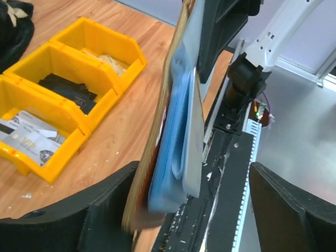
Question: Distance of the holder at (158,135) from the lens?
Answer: about 11.2 cm

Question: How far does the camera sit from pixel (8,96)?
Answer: about 51.7 cm

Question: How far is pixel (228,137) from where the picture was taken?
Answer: about 60.3 cm

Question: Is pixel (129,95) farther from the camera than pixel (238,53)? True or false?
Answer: false

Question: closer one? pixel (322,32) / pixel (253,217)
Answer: pixel (253,217)

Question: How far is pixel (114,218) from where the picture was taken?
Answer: about 10.5 cm

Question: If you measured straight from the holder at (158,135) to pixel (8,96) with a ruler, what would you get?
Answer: about 50.3 cm

